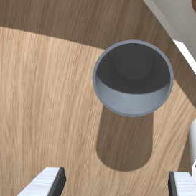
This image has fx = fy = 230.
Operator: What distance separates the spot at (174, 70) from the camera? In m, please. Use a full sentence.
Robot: The camera is separated from the spot at (174, 70) by 0.287 metres.
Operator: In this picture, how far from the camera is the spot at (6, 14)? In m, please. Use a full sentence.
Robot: The spot at (6, 14) appears at a camera distance of 0.291 metres.
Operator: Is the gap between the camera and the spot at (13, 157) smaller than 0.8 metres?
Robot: yes
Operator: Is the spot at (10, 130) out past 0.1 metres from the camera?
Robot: yes
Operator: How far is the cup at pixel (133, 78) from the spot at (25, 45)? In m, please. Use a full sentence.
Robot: As the crow flies, the cup at pixel (133, 78) to the spot at (25, 45) is 0.152 metres.
